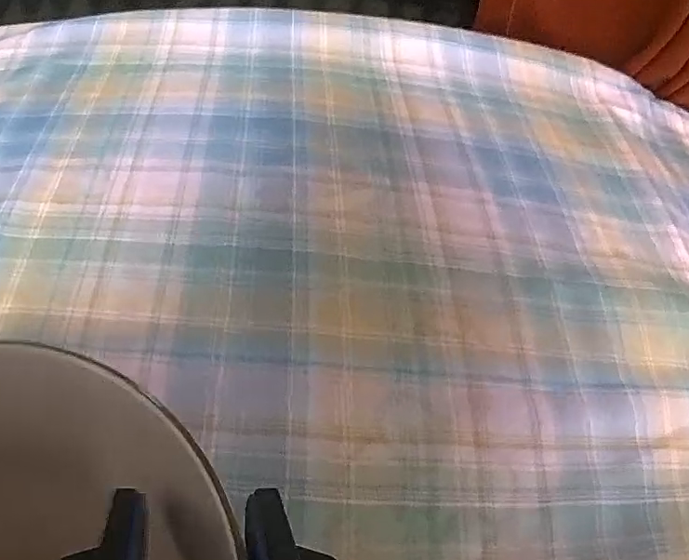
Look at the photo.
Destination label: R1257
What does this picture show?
It shows a plaid-covered surface with part of a round, dark-rimmed dish and two black gripper fingers at the bottom.
Can you tell how far the plaid cloth at pixel x=474, y=285 is from the camera?
296 mm
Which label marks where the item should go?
R1257
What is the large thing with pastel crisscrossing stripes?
It is a plaid cloth spread over a surface.
Which is nearer to the camera, would you say: the spot at x=374, y=229 or the spot at x=277, y=417?
the spot at x=277, y=417
Estimate the distance from the camera to the spot at x=139, y=438.
112 mm
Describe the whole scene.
A pastel plaid cloth in blue, green, yellow and pink covers most of the view. A round, pale dish with a dark rim is partly visible at the lower left, near two dark gripper fingers. Something orange-brown shows in the upper right corner, and the area beyond the cloth is dark.
